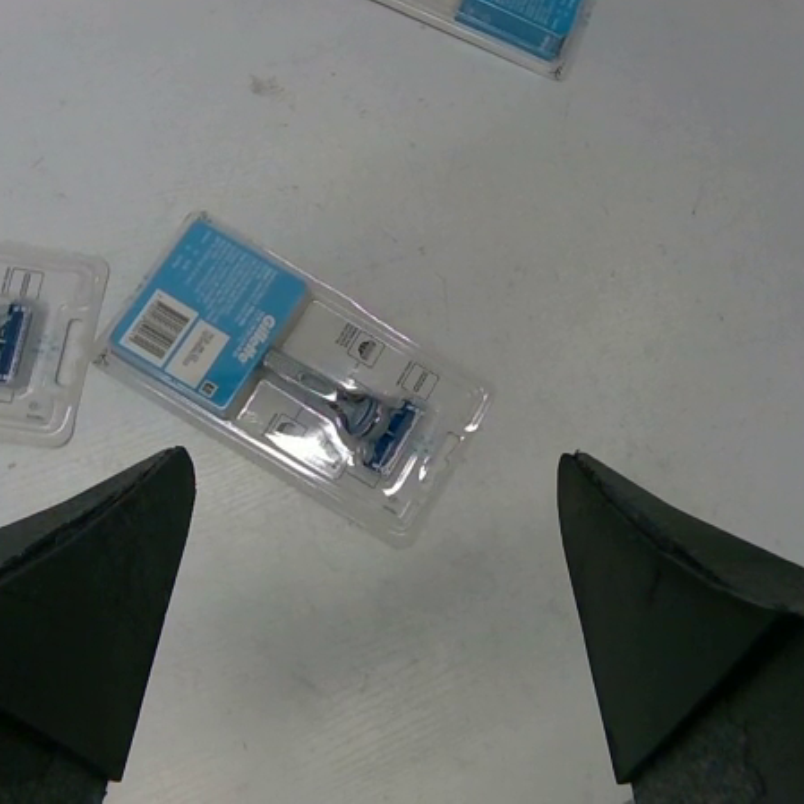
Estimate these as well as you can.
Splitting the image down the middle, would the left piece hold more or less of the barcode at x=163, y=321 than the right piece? more
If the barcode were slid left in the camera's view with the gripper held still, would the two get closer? no
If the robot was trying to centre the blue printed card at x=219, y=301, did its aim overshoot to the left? no
